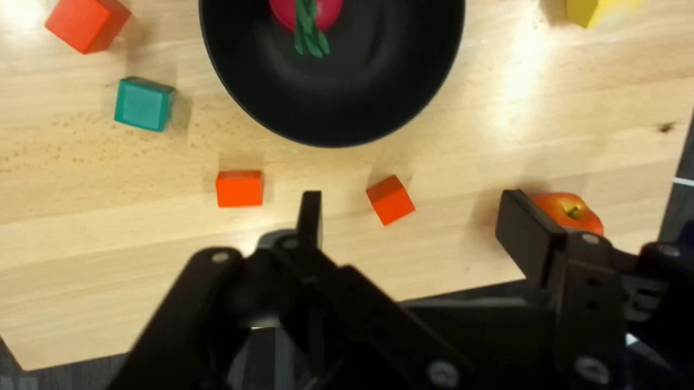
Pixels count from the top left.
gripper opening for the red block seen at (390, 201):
0.03 m
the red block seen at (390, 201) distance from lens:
0.35 m
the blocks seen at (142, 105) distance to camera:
0.30 m
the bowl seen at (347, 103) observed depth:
0.33 m
